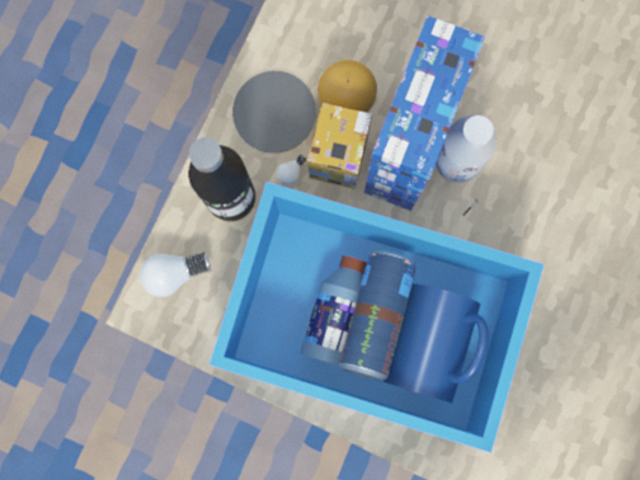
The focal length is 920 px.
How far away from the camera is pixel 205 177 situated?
899 millimetres

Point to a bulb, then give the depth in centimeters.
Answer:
(170,272), 103.2 centimeters

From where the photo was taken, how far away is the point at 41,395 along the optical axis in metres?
1.756

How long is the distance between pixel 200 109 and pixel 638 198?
983 mm

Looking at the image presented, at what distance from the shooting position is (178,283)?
1.041 meters

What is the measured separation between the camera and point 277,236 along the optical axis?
3.538ft

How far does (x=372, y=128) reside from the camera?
109.7 cm

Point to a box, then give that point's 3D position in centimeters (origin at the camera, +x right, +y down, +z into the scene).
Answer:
(338,145), at (2.0, -10.2, 99.4)

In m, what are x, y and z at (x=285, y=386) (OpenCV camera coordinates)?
(-0.036, 0.150, 0.940)

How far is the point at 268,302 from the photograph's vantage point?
42.06 inches

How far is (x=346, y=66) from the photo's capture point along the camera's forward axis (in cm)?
104.6

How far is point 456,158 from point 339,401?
28.6 cm

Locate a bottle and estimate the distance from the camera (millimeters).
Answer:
(220,179), 912 millimeters

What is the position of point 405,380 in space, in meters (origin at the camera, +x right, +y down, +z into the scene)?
(0.091, 0.150, 0.982)

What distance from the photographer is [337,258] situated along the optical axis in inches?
42.30

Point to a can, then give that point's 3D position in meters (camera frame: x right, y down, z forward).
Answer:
[377,315], at (0.061, 0.080, 0.971)

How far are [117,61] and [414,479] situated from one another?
100.3 cm

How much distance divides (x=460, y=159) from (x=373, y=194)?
128mm
